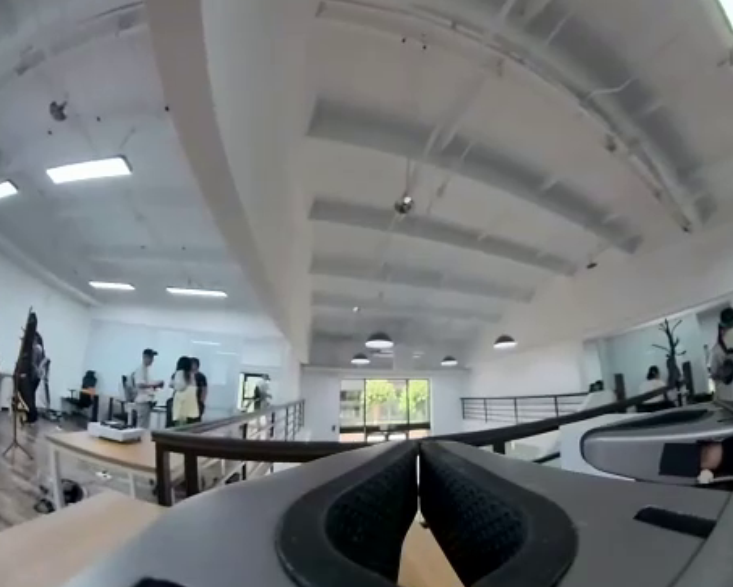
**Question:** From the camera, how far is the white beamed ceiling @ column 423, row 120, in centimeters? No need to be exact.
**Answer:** 221

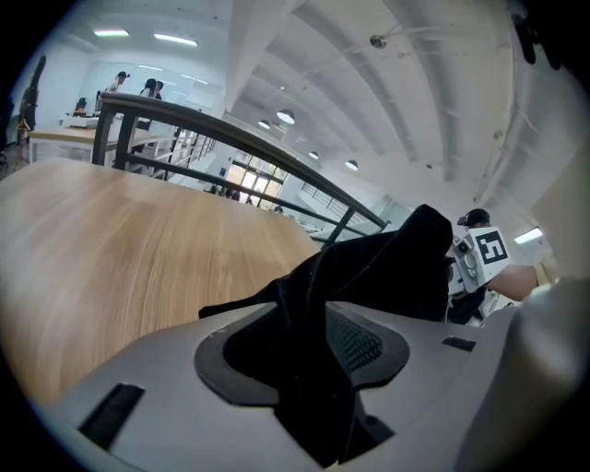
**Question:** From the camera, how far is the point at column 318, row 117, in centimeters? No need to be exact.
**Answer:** 440

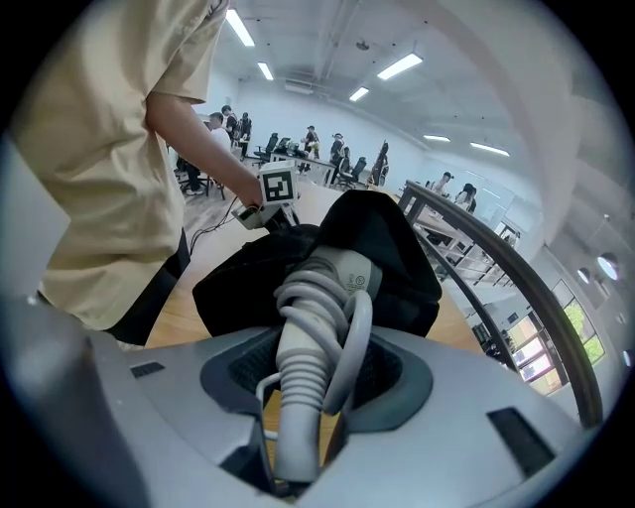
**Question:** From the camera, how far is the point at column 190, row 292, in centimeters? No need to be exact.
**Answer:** 22

